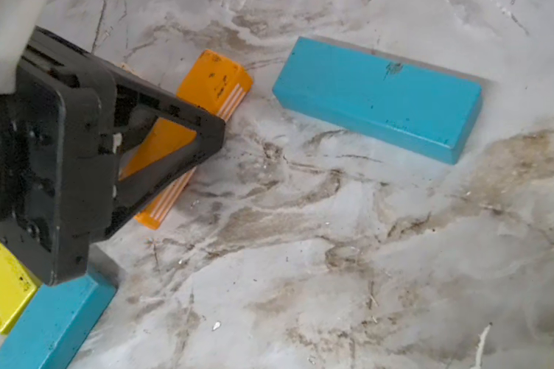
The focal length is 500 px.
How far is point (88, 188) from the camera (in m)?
0.164
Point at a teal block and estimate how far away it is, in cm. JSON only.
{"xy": [415, 107], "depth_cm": 20.4}
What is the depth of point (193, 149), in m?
0.232
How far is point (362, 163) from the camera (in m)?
0.221
